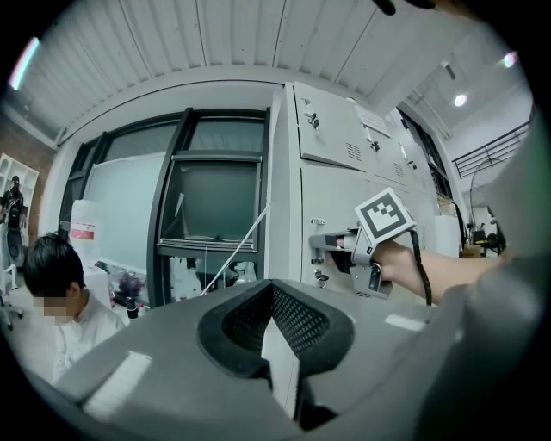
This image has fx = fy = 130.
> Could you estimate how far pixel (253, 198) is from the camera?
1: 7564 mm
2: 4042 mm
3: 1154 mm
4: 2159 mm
3
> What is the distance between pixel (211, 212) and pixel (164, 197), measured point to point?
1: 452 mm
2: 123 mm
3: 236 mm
1
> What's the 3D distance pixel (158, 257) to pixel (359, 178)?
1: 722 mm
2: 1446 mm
2
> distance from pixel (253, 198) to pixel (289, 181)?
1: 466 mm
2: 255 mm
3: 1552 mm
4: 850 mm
4
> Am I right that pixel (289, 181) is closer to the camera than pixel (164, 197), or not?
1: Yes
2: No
1
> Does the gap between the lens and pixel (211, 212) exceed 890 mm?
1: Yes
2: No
1
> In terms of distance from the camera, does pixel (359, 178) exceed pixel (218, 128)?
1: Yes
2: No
2
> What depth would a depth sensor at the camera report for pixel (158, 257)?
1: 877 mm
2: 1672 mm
1
